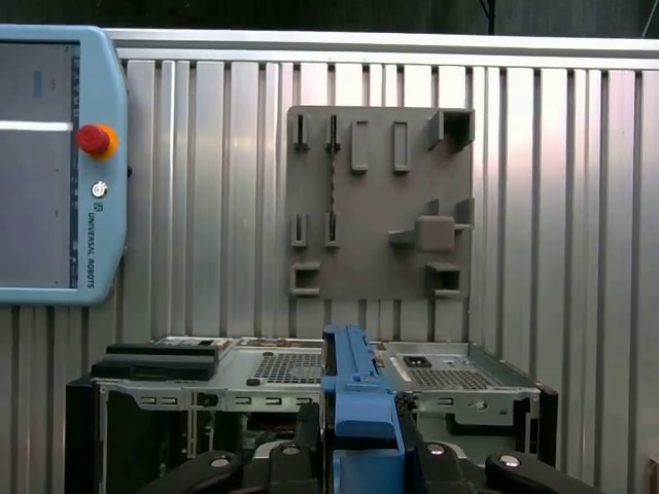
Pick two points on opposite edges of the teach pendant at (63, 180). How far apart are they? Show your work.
Physical size ~ 28.8 cm
Endpoints: (63, 26), (63, 304)
Apparent size = 304 - 26 = 278 px
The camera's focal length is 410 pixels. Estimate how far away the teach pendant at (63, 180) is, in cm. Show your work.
Distance from the camera = focal length * physical size / apparent size = 410 * 28.8 / 278 = 42.5 cm
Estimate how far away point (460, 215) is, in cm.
44.1
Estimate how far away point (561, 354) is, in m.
0.469
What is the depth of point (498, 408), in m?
0.299
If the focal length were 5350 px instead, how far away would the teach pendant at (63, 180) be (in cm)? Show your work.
Distance from the camera = focal length * physical size / apparent size = 5350 * 28.8 / 278 = 554.2 cm
